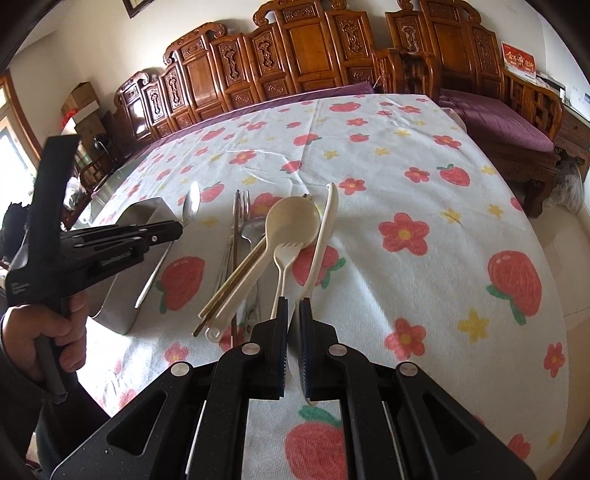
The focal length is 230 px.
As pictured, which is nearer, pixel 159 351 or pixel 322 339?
pixel 322 339

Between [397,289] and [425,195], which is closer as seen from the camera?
[397,289]

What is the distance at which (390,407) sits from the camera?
2.41 inches

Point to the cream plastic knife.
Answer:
(325, 236)

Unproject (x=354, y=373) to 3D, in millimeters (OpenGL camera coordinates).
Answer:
(20, -41, -65)

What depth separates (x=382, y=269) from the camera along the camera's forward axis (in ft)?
0.65

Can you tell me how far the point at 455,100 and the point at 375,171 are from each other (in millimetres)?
802

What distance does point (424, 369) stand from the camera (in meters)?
0.14

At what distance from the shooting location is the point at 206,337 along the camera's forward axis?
0.654 ft

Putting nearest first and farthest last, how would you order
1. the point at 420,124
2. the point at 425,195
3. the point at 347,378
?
the point at 347,378, the point at 425,195, the point at 420,124

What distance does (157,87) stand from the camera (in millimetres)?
1115

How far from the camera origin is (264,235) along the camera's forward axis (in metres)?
0.26

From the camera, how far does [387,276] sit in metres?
0.19

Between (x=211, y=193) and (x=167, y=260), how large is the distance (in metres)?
0.14

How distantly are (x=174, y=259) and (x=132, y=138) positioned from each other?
1.94 m

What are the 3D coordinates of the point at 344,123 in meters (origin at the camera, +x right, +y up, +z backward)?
(0.102, 0.254, -0.403)

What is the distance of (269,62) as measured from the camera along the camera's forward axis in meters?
0.95

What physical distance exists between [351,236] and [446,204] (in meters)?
0.13
